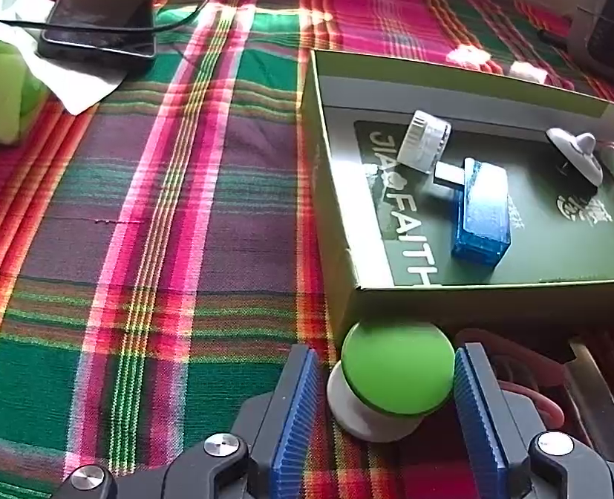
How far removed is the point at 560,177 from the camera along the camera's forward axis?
0.237 metres

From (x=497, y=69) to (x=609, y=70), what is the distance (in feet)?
0.544

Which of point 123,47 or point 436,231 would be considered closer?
point 436,231

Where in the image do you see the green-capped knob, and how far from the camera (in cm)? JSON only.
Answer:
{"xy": [396, 372], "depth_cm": 11.9}

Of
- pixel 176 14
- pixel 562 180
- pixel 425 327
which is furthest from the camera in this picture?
pixel 176 14

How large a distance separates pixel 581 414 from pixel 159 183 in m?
0.195

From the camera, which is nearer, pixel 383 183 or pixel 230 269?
pixel 230 269

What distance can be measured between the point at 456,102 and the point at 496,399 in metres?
0.201

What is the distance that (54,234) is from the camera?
17.1cm

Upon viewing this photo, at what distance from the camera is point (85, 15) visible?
24.2 cm

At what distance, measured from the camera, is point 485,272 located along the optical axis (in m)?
0.183

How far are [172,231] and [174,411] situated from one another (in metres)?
0.073

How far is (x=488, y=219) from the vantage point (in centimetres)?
18.1

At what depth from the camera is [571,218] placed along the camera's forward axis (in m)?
0.214

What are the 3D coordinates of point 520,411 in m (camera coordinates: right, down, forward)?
(0.044, 0.035, 0.084)

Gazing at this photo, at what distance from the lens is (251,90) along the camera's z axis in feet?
0.787

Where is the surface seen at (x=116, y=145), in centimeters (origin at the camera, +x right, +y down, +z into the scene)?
(-9.5, -5.0, 20.8)

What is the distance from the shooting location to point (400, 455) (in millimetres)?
134
